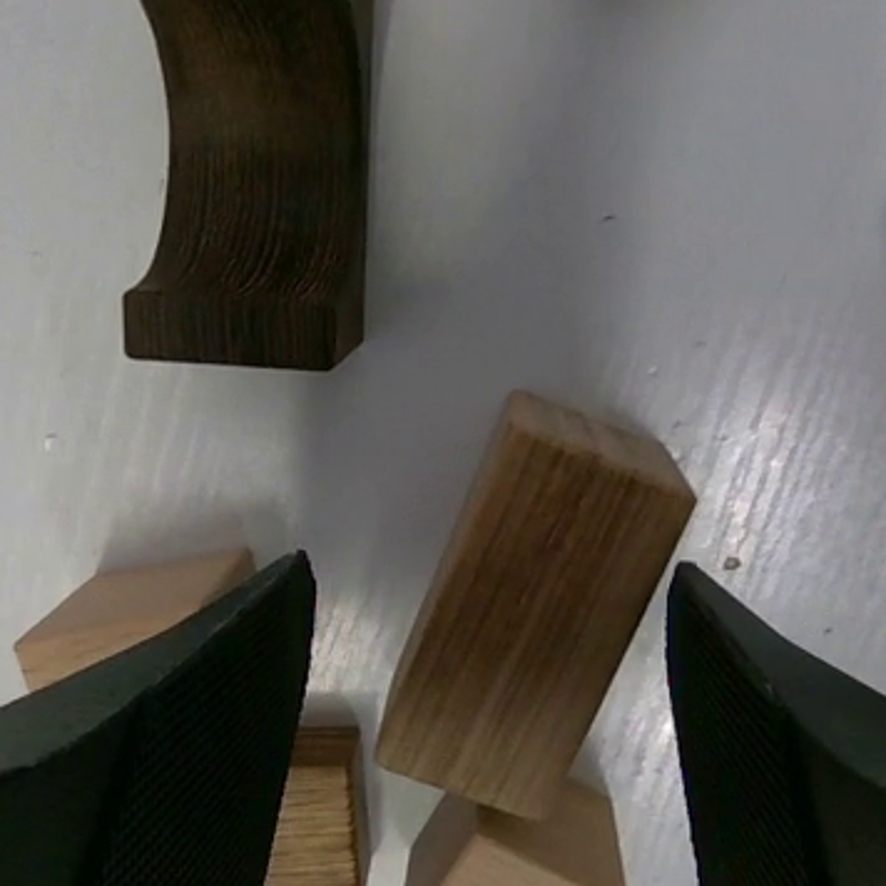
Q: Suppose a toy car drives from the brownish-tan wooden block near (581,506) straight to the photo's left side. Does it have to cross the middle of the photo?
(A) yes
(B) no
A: A
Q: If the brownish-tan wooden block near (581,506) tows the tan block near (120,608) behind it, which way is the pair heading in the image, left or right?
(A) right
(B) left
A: A
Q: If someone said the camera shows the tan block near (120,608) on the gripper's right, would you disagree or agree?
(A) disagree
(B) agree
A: A
